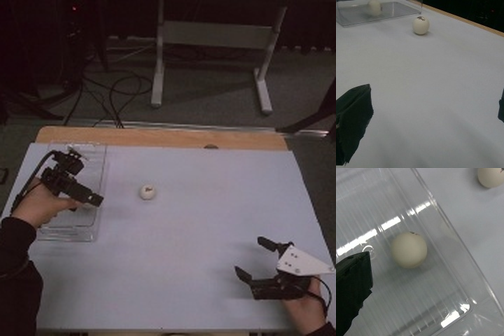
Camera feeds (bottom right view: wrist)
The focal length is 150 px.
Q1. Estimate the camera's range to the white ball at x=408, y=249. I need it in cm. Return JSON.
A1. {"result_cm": 17.0}

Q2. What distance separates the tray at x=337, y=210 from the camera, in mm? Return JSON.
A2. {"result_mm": 200}

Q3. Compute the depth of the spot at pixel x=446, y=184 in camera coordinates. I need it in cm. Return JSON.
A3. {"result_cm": 20.7}

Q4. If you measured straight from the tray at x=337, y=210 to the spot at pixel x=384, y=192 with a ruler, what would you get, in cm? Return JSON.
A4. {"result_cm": 6.4}

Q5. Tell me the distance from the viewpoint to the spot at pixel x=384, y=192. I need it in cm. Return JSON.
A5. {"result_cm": 20.3}

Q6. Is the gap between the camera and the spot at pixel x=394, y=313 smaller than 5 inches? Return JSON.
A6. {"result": false}

